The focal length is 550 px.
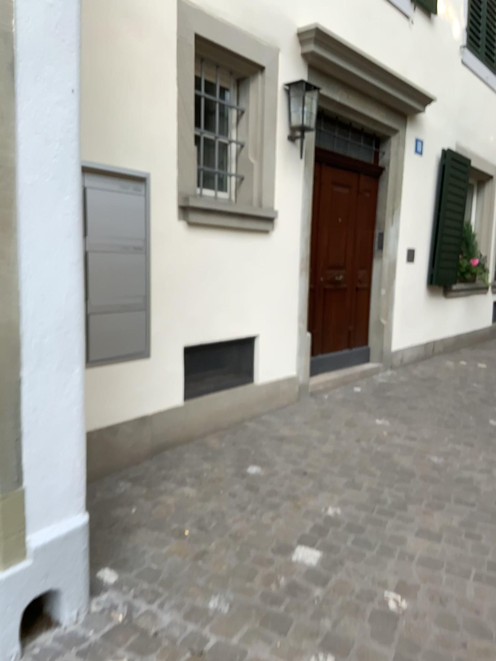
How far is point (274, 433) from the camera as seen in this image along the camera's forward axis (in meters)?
3.85

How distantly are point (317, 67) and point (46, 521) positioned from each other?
3768mm

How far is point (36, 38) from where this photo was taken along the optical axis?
1.56 metres

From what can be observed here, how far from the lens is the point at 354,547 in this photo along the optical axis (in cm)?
244

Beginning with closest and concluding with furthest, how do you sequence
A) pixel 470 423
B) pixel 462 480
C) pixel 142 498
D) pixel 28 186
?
pixel 28 186 < pixel 142 498 < pixel 462 480 < pixel 470 423

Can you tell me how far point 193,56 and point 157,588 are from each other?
2925 mm

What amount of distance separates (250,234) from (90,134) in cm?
141

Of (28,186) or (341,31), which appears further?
(341,31)

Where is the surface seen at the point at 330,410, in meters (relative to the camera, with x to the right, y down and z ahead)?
(0.68, 0.71, 4.53)

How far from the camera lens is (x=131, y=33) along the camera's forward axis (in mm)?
2873

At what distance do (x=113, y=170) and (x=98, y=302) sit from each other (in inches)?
26.7

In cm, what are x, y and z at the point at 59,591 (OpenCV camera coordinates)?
(-60, 85, 176)

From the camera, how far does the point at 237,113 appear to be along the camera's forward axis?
376cm

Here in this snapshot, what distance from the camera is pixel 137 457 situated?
10.4 feet

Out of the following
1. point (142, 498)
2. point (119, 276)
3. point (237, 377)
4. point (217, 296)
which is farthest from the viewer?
point (237, 377)

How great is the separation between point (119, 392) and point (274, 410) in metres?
1.59

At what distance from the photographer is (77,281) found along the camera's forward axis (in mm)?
1776

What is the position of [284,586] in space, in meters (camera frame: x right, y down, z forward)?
(0.14, 1.02, 2.14)

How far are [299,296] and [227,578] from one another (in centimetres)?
254

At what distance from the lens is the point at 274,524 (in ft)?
8.55

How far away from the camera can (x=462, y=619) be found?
200cm

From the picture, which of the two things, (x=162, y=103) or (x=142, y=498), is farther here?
(x=162, y=103)

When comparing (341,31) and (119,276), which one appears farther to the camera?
(341,31)
